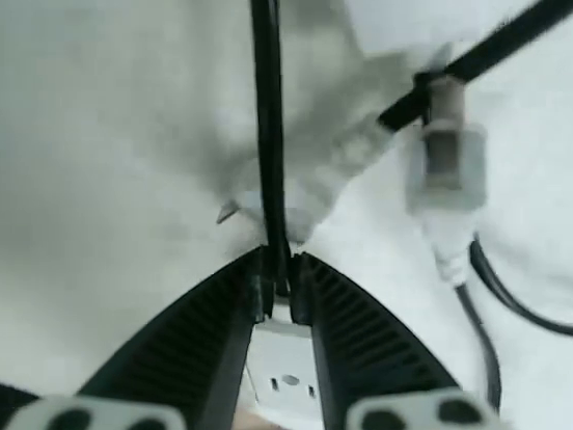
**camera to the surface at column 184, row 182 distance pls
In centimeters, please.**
About 12.7 centimeters from the camera.

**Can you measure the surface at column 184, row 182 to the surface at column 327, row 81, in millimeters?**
Around 48 millimeters.

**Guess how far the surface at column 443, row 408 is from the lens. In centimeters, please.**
I'd say 7.7 centimeters.

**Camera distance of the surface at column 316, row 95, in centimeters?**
Around 10.8 centimeters.

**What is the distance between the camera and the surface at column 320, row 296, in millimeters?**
Looks like 114 millimeters.

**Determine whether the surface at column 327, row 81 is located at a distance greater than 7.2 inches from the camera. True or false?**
False.

